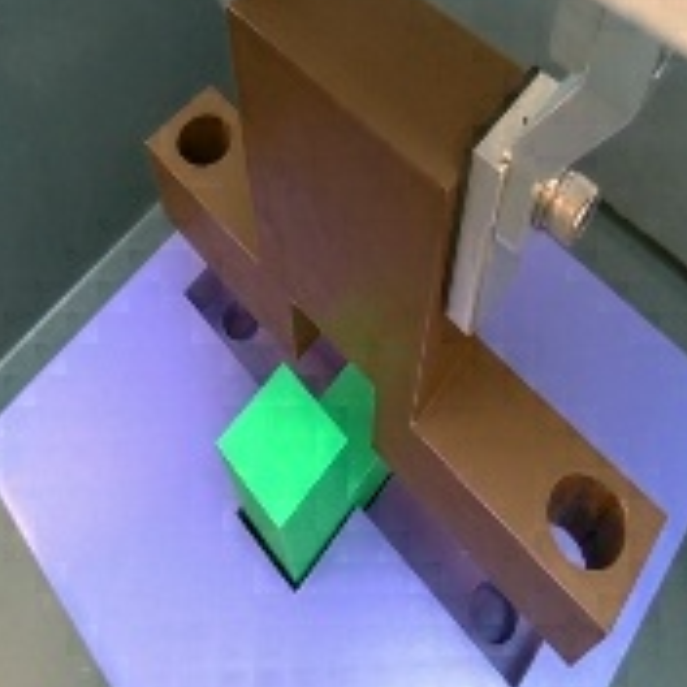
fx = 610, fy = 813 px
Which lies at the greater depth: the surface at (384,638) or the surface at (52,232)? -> The surface at (52,232)
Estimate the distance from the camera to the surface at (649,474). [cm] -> Approximately 24.3 cm
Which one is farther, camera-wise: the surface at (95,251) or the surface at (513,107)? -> The surface at (95,251)
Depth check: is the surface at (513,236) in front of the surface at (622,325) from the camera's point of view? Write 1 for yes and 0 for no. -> 1
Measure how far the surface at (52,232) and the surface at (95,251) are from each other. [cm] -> Approximately 2.8 cm
